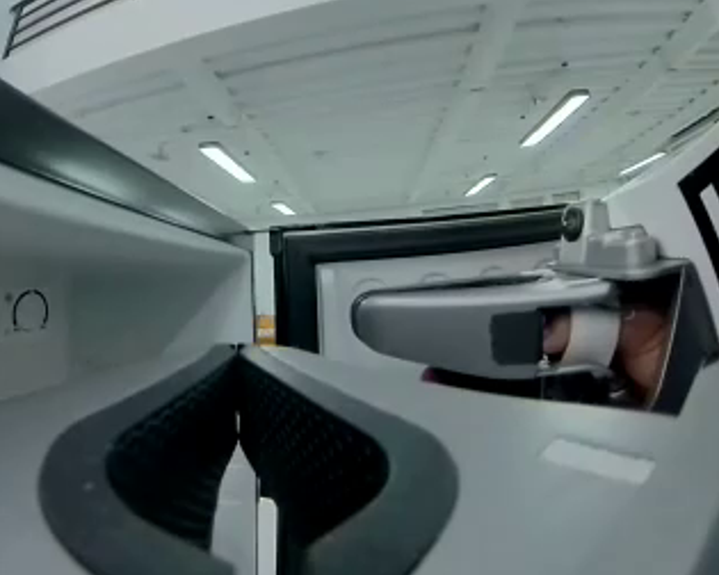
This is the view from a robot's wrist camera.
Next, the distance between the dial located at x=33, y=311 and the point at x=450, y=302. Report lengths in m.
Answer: Close to 0.34 m.
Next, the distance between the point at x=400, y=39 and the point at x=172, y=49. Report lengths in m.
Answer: Close to 1.46 m.
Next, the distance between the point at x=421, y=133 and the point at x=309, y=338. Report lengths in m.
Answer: Close to 3.54 m.
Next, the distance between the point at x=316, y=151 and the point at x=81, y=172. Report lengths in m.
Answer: Close to 3.76 m.
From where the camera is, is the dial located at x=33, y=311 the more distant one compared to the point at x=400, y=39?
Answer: No.
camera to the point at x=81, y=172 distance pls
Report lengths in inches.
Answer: The camera is 3 in from the point at x=81, y=172.
